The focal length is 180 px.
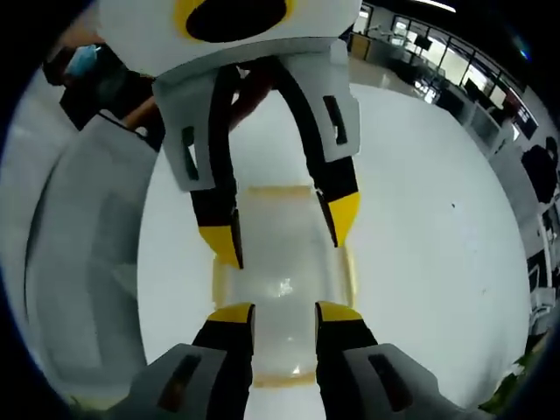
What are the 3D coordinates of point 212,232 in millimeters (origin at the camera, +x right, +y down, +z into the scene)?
(-43, 10, 106)

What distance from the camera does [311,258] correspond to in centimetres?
22.0

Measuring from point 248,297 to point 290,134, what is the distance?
0.928 feet

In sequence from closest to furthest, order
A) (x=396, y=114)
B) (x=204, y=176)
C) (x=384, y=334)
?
1. (x=204, y=176)
2. (x=384, y=334)
3. (x=396, y=114)

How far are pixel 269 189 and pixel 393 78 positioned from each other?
4.231 m

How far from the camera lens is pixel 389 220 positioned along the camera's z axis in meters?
0.248

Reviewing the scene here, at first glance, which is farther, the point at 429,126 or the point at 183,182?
the point at 429,126

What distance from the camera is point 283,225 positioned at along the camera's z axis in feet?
0.782

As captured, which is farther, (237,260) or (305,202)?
(305,202)

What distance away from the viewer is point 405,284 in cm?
20.3

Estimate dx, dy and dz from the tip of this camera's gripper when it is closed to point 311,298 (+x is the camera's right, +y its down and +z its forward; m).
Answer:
(0.022, 0.041, 0.070)

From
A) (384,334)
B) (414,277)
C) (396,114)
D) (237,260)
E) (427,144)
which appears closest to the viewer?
(237,260)

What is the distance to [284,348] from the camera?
16.9cm

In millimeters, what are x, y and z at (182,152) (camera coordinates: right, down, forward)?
(-51, -32, 80)

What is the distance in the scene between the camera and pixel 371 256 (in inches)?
8.75

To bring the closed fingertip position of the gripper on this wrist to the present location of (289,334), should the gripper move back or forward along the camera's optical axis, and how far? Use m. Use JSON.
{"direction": "forward", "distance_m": 0.050}

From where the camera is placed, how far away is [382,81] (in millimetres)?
2255

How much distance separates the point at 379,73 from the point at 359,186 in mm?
3942

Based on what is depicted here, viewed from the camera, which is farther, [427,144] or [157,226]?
[427,144]

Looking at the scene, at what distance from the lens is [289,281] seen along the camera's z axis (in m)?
0.206

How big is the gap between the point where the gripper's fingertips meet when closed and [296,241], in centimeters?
10.4

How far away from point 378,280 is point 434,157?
0.378 metres

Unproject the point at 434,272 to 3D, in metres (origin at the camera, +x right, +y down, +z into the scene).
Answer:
(0.239, 0.090, 0.210)

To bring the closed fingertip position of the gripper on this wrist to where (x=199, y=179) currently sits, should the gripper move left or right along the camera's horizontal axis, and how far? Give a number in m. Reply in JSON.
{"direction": "left", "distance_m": 0.055}

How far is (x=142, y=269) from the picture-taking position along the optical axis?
19.9 centimetres

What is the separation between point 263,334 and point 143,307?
0.170 meters

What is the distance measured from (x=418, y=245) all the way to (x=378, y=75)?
3818 mm
